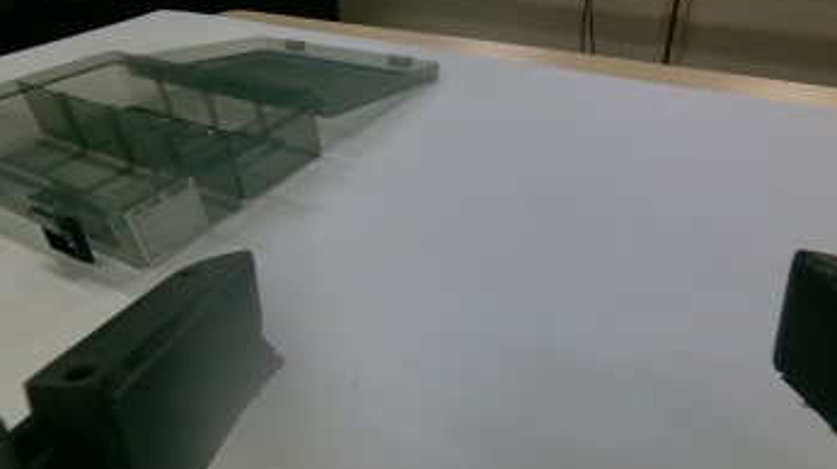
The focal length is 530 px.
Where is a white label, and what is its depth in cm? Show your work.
Location: (168, 221)
Edges: (135, 240), (201, 204)
Size in pixels = sqrt((201 - 135)^2 + (240 - 204)^2) = 75 px
Physical size ≈ 3.3 cm
Depth = focal length * physical size / size in pixels = 530 * 3.3 / 75 = 23.3 cm
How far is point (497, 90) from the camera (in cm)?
39.5
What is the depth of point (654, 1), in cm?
138.7
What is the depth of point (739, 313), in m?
0.207
